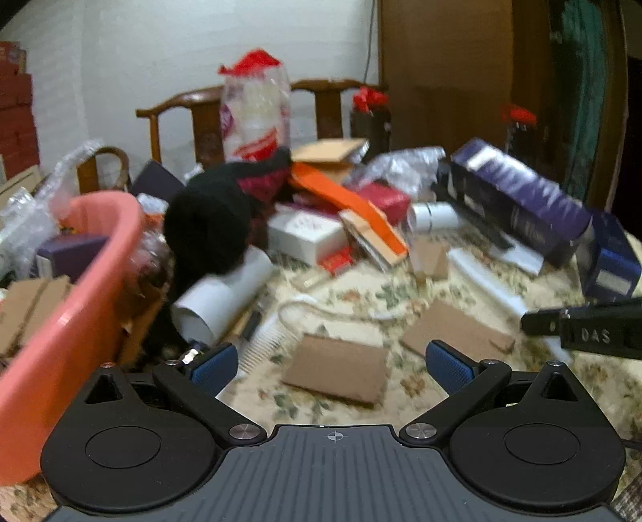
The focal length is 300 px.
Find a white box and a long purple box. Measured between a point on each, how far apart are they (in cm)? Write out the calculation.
White box: pixel (305, 236), depth: about 29.8 cm
Long purple box: pixel (521, 200), depth: about 28.2 cm
Difference across the image: about 24.3 cm
Depth difference = 29.8 - 28.2 = 1.6 cm
Straight-line distance = sqrt(difference across the image^2 + depth difference^2) = sqrt(24.3^2 + 1.6^2) = 24.4 cm
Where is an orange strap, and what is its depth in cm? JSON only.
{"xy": [349, 200], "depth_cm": 32.3}
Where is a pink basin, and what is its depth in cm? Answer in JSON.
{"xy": [80, 305], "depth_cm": 9.9}
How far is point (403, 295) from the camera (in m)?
0.27
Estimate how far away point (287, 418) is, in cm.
17.0
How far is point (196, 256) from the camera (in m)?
0.23
